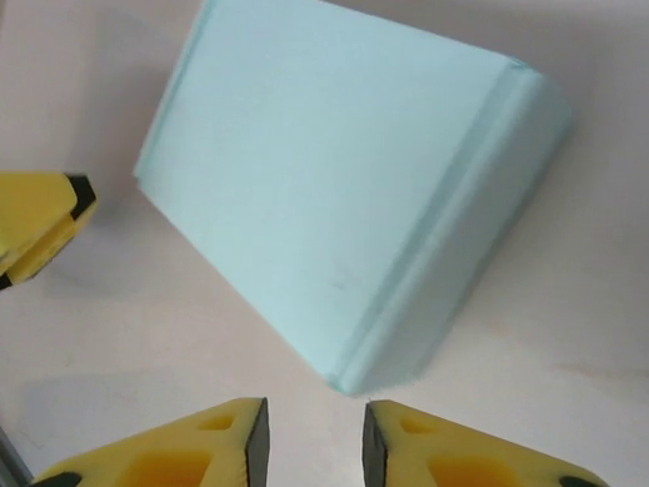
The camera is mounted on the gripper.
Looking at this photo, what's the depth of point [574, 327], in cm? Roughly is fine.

14 cm.

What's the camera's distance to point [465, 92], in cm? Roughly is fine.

13 cm.

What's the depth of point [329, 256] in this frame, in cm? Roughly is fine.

15 cm.

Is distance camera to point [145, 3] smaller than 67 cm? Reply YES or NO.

YES.

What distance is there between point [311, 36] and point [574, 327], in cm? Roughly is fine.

12 cm.

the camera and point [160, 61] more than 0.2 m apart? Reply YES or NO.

YES.

